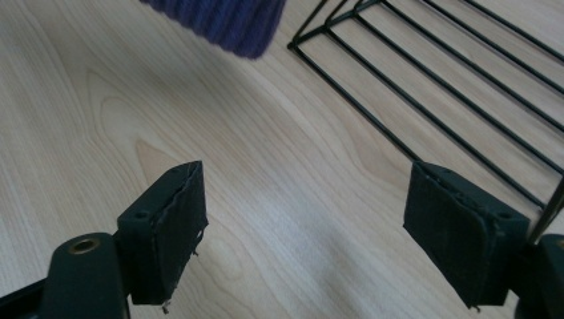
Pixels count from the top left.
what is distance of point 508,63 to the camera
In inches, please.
8.4in
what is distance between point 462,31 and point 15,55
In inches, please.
13.1in
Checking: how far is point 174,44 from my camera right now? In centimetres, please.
21.2cm
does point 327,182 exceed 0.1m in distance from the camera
Yep
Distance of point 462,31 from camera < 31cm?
Yep
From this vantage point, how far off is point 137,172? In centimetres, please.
16.5cm
